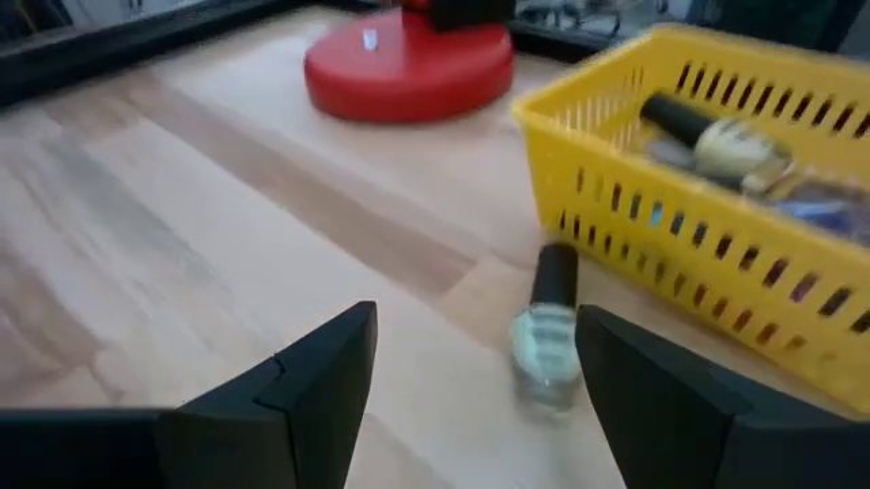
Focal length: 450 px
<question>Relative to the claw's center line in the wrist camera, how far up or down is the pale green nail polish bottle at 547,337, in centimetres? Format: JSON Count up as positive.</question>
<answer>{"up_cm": -2.1}</answer>
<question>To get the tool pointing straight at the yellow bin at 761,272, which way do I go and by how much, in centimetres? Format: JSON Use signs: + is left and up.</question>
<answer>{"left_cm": -7.9, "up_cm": 0.7}</answer>
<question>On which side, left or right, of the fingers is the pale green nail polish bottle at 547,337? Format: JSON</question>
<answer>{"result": "right"}</answer>
